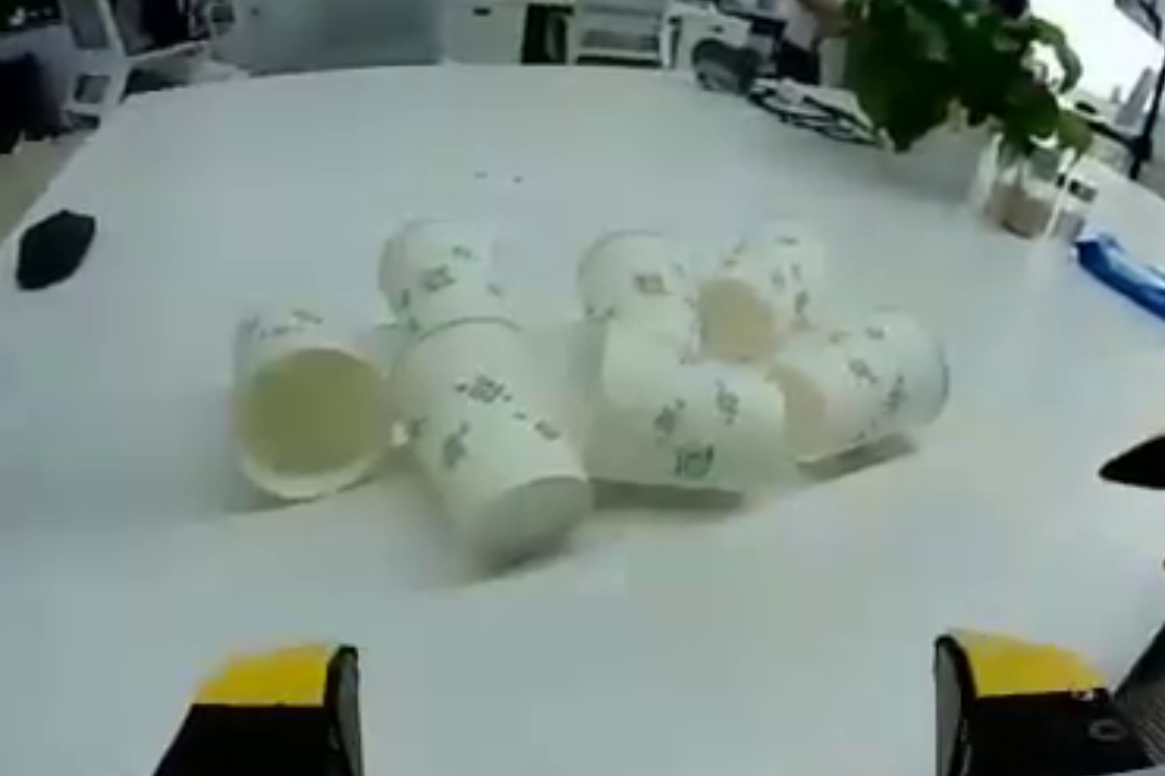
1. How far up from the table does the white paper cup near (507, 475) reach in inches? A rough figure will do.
3in
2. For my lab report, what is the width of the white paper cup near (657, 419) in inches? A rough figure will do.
2in
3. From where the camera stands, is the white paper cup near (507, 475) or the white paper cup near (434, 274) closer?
The white paper cup near (507, 475)
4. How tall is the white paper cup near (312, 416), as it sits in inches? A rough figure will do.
3in
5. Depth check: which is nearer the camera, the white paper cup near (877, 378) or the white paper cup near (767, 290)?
The white paper cup near (877, 378)
